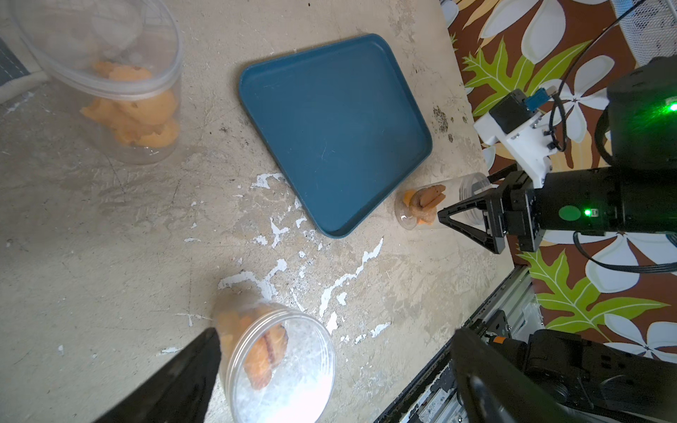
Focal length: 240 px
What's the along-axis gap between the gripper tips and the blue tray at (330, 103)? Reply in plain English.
That'd be 12.0 inches.

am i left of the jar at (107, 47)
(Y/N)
N

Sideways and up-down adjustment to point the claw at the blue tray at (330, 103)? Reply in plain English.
The offset is 0.4 inches left and 2.4 inches up.

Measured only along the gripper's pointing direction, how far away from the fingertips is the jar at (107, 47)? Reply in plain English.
The jar at (107, 47): 3.1 inches.

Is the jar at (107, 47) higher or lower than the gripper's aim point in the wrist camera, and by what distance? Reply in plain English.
Approximately 4.0 inches up.

